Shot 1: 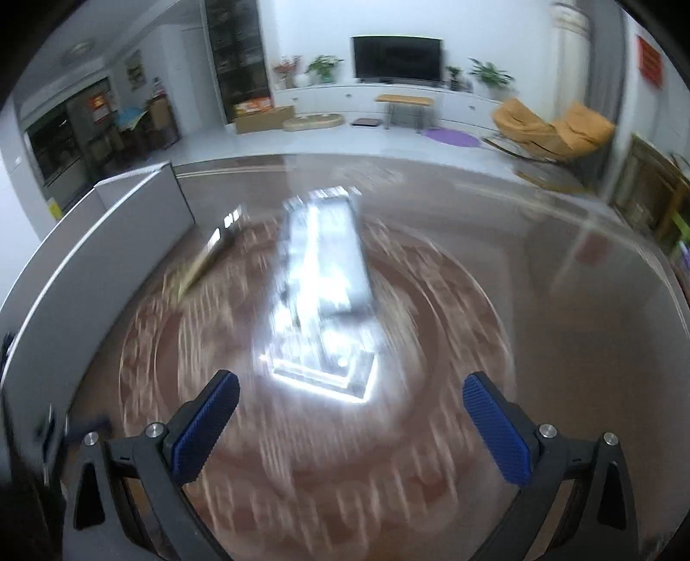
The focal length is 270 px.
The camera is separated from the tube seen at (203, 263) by 0.319 m.
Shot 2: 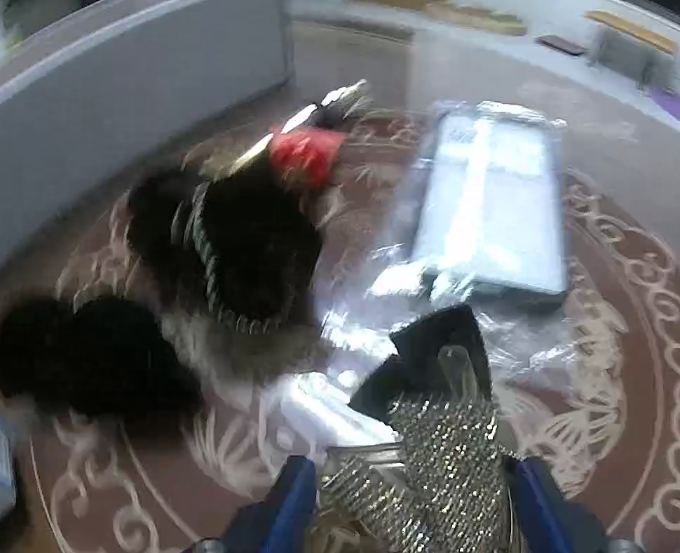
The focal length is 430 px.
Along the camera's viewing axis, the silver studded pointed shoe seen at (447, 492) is 0.109 m out.
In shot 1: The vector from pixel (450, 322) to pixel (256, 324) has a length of 0.192 m.
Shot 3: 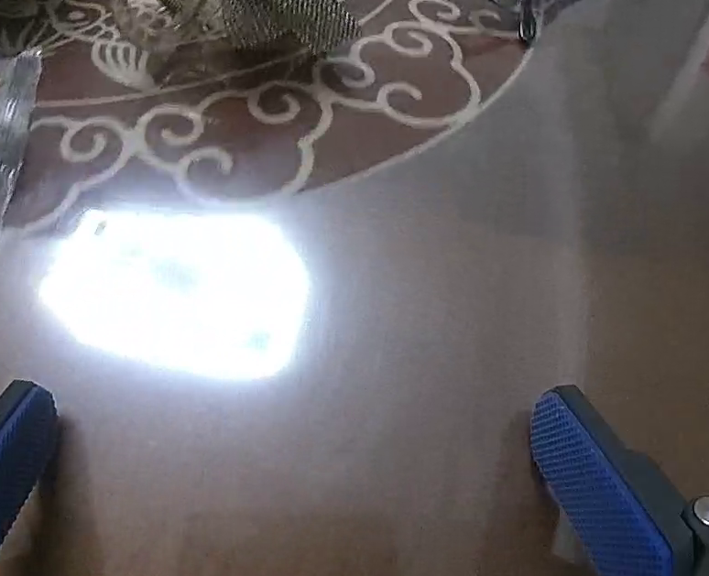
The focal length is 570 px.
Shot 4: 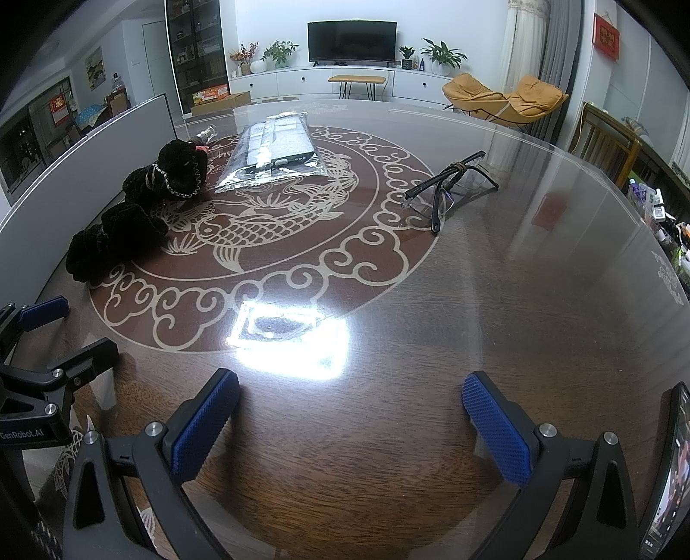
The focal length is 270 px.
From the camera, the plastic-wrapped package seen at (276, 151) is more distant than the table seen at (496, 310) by 0.092 m.
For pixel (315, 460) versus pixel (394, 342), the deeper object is pixel (394, 342).
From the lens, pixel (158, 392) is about 0.114 m away.
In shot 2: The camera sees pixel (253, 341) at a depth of 0.195 m.
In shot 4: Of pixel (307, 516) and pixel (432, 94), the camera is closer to pixel (307, 516).
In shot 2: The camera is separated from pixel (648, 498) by 0.127 m.
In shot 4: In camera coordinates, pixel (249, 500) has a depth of 0.086 m.
